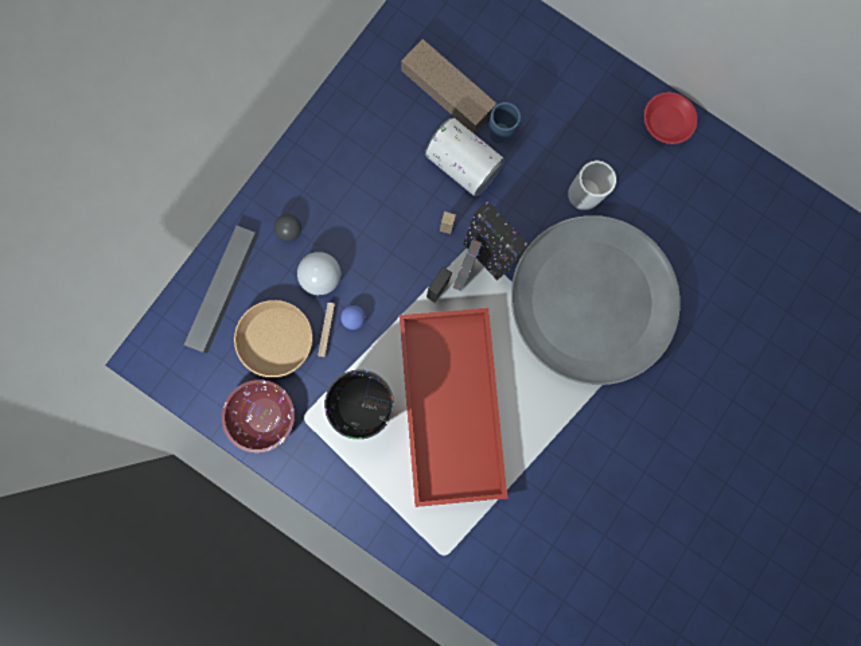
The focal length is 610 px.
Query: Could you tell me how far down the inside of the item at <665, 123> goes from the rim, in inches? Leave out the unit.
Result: 0.5
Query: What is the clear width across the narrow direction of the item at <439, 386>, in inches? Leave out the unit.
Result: 5.0
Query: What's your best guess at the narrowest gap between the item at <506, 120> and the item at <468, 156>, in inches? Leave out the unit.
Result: 0.9
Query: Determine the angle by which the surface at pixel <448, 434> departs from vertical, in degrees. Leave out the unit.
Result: 90
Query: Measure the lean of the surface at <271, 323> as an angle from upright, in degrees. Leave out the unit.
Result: 90
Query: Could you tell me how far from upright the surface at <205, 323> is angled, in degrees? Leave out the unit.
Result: 89
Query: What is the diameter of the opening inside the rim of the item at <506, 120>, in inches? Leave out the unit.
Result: 1.6
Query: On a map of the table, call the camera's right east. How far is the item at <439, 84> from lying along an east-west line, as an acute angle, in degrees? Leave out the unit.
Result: 42
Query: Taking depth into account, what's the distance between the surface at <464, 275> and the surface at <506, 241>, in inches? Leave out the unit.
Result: 3.3
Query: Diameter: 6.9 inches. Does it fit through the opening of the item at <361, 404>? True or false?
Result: false
